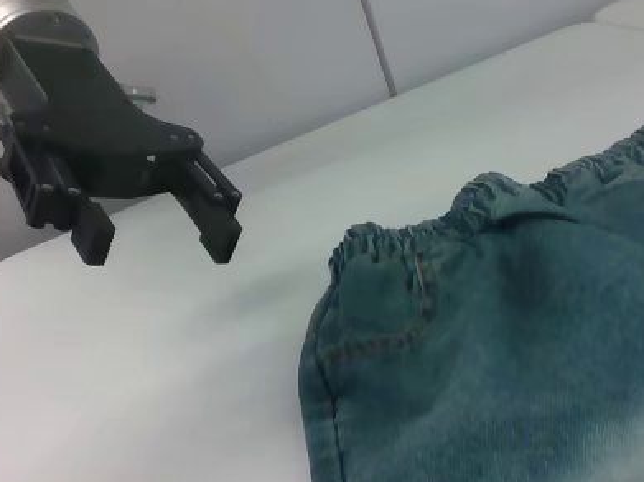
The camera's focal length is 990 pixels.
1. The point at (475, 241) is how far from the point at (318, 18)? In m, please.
0.399
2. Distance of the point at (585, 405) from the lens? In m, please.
0.398
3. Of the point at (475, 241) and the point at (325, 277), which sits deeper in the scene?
point at (325, 277)
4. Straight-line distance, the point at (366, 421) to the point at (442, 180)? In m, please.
0.282
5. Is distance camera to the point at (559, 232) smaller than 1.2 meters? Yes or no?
Yes
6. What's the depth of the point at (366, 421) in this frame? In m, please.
0.446
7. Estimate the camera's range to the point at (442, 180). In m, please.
0.692
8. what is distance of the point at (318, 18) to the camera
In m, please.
0.861
